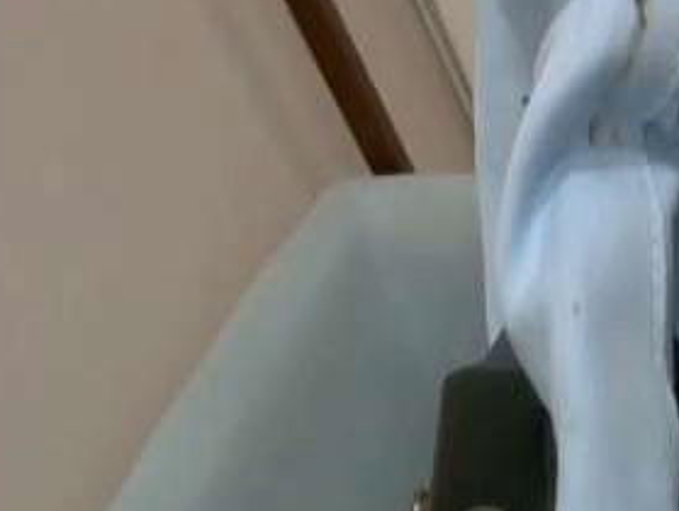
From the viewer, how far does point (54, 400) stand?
2.492 feet

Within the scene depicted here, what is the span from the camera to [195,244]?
91.2cm

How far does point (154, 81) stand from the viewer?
0.92 m

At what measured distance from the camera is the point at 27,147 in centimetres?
79.5

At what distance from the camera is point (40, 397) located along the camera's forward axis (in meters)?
0.75

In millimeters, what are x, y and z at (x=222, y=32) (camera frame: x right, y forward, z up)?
(-130, 1005, 194)

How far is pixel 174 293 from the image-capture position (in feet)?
2.88

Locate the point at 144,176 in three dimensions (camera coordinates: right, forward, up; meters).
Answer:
(-0.193, 0.879, 0.058)

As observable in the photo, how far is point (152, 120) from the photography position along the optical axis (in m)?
0.90

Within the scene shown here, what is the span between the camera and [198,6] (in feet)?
3.22

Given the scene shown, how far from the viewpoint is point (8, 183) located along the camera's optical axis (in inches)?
30.46
